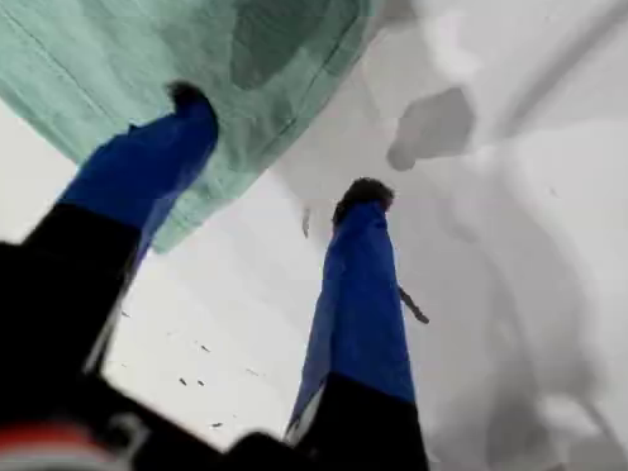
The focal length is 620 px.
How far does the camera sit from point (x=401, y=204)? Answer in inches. 6.9
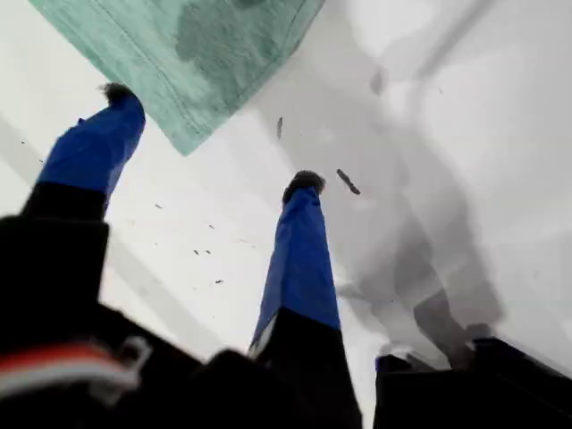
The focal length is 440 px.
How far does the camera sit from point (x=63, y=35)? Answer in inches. 8.5
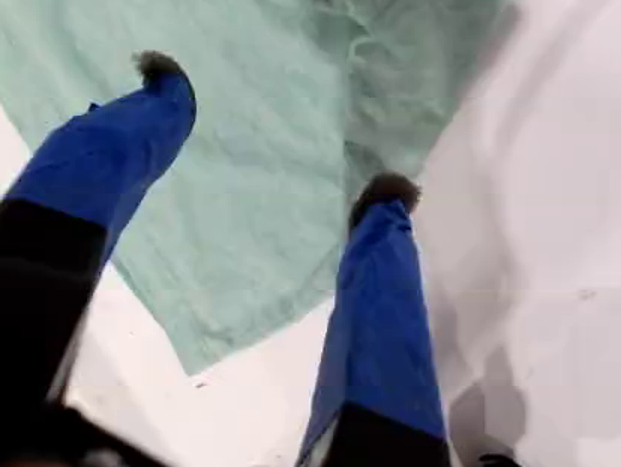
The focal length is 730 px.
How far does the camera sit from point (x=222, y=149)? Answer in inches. 13.2
